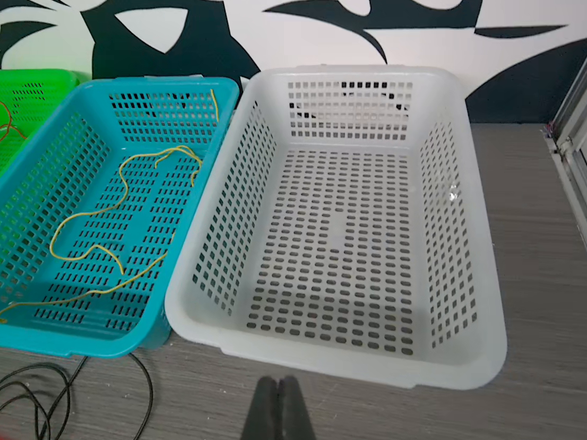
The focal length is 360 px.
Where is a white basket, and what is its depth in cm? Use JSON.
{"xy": [334, 273], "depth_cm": 40.4}
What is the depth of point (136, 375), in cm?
36.9
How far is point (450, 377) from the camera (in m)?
0.240
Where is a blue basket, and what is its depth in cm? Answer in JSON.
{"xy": [118, 119], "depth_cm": 56.3}
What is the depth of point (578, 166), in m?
0.479
